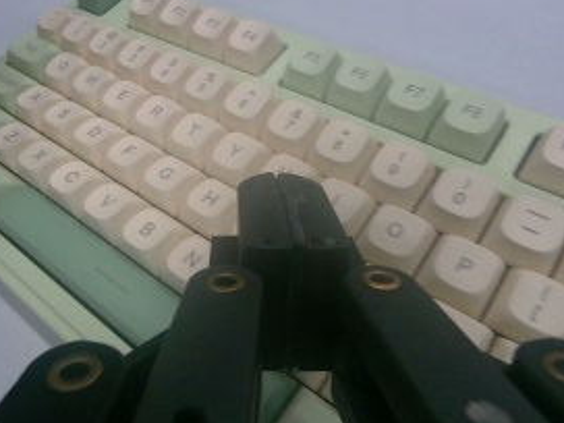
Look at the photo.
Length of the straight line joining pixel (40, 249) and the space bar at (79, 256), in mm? 15mm.
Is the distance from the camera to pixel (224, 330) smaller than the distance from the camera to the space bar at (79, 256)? Yes.
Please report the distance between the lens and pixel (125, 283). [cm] 12cm.
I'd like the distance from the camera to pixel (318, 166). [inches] 6in.
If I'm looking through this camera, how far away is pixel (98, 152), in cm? 15cm.
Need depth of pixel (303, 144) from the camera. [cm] 15cm.
